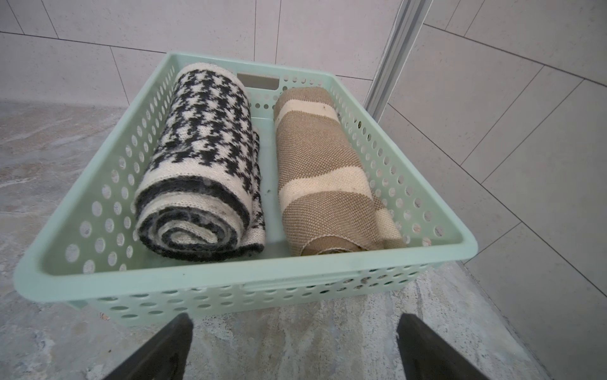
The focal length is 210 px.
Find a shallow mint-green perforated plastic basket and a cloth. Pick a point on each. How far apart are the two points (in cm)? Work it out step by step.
Shallow mint-green perforated plastic basket: at (85, 263), depth: about 12.4 cm
Cloth: at (336, 218), depth: about 16.7 cm
Gap across the image: about 15.5 cm
Depth gap = 16.7 - 12.4 = 4.3 cm
Straight-line distance = sqrt(gap across the image^2 + depth gap^2) = sqrt(15.5^2 + 4.3^2) = 16.1 cm
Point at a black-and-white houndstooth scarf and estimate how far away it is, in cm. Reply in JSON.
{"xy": [199, 215], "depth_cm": 14.8}
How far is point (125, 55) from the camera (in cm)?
32.7
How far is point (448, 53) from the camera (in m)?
0.313
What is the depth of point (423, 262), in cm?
13.2
